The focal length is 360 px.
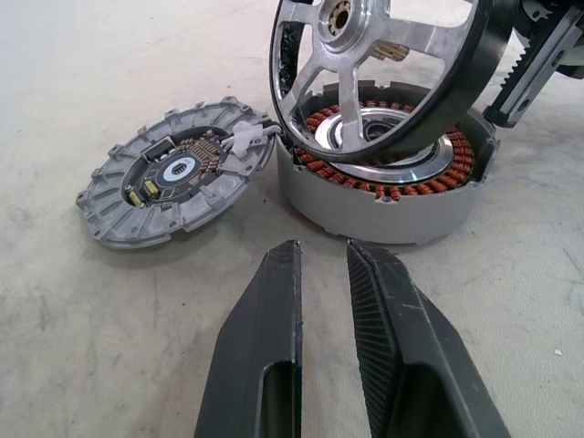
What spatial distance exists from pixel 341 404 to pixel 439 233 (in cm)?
7.6

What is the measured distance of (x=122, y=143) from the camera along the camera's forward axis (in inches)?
8.37

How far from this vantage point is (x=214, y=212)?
0.430ft

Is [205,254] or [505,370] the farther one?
[205,254]

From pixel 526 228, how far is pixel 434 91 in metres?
0.092

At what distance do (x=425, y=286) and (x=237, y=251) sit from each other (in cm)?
7.5

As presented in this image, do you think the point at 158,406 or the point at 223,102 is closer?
the point at 158,406

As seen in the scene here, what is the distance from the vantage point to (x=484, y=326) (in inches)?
4.76

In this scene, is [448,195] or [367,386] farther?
[448,195]

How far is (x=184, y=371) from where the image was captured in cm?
11.5

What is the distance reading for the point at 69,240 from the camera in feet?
0.515

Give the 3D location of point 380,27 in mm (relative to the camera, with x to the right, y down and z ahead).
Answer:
(27, -60, 109)

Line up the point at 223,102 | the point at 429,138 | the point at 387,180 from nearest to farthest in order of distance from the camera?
the point at 429,138 → the point at 387,180 → the point at 223,102

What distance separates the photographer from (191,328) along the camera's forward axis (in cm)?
12.5

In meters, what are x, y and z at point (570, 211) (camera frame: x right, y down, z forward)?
(0.123, -0.005, 0.156)

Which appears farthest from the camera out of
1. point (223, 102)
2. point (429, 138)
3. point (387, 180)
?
point (223, 102)

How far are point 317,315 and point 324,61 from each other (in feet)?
0.300

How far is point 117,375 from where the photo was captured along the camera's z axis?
0.116 metres

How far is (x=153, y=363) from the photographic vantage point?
0.117 meters

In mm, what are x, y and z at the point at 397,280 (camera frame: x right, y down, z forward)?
(21, 12, 72)

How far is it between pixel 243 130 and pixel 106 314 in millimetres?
91

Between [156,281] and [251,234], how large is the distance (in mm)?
43

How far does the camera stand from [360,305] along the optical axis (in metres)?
0.080
